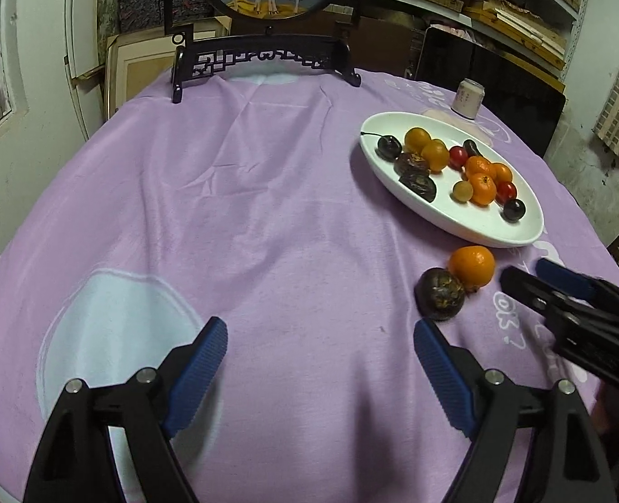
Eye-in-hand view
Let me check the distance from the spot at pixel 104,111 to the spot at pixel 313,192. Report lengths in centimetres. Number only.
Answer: 147.0
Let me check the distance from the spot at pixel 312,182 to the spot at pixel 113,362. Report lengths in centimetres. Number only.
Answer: 23.0
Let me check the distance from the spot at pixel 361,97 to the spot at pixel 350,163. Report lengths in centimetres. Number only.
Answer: 26.1
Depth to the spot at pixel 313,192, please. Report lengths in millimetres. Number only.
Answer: 258
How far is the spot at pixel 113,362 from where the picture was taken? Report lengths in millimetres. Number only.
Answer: 132
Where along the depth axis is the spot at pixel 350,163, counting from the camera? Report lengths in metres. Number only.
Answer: 0.302
